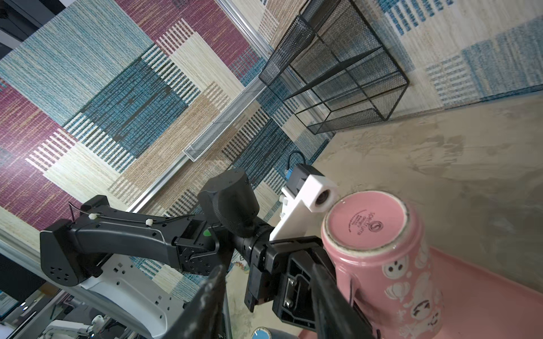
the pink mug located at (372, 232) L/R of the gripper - right
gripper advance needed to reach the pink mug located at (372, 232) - 4.9 centimeters
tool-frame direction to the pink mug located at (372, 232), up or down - down
